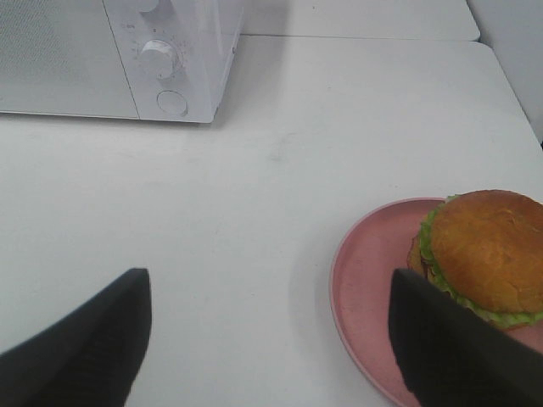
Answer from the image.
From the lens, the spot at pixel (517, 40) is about 60.0cm away.
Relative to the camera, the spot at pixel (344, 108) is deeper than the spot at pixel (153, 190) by 9.5cm.
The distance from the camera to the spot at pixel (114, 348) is 9.3cm.
